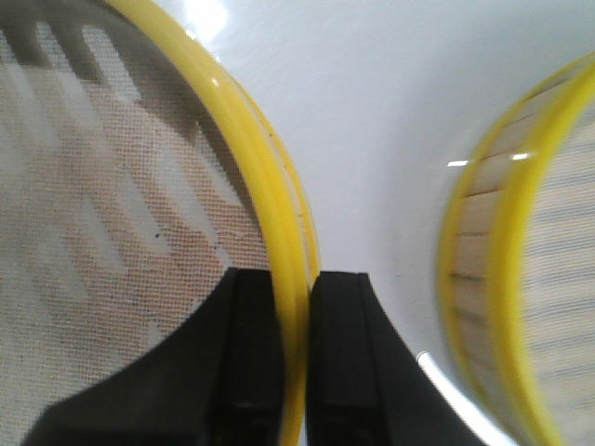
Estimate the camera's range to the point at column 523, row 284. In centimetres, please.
about 20.8 centimetres
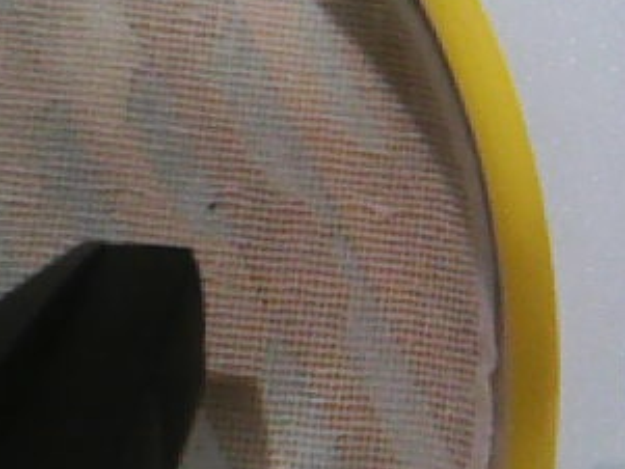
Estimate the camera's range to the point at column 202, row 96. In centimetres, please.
about 15.9 centimetres
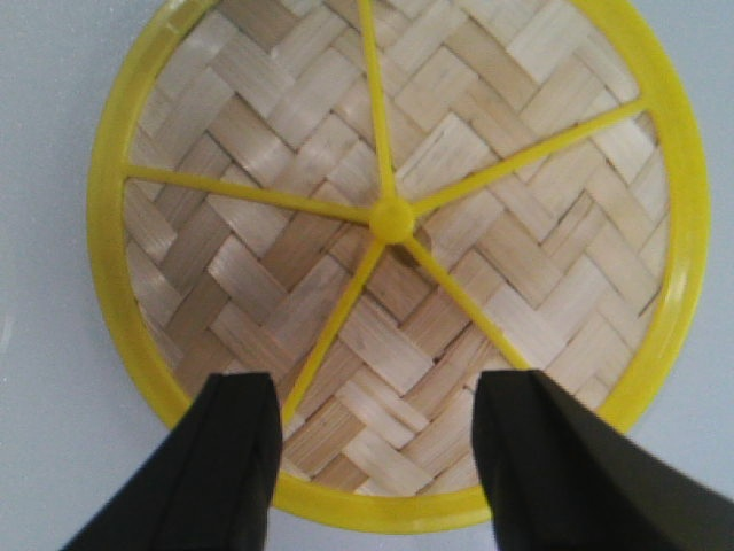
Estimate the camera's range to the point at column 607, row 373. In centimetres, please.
about 19.6 centimetres
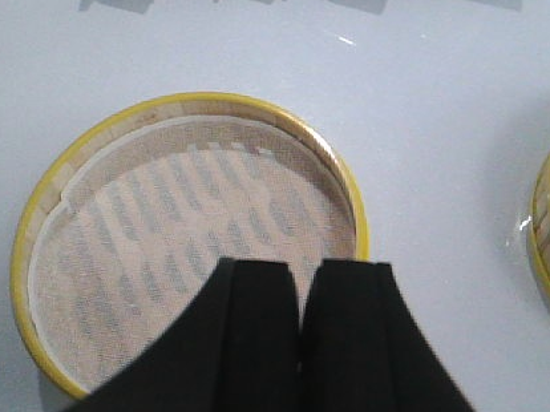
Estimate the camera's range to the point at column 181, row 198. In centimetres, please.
about 46.7 centimetres
